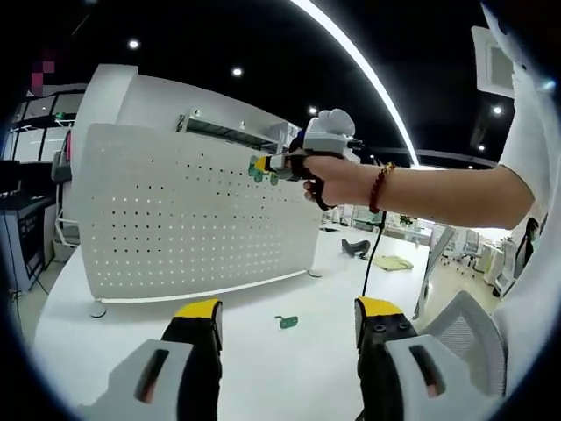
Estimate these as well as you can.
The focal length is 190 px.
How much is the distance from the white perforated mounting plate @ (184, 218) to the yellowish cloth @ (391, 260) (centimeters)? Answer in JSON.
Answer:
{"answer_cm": 97.5}
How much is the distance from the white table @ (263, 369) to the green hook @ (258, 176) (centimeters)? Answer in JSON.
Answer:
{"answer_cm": 41.7}
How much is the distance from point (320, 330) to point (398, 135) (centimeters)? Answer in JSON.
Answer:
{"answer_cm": 494.0}
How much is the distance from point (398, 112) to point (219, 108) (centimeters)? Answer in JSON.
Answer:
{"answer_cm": 290.0}
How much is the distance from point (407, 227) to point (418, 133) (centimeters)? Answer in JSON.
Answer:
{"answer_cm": 224.3}
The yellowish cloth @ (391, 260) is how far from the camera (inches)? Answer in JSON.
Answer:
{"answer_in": 34.2}
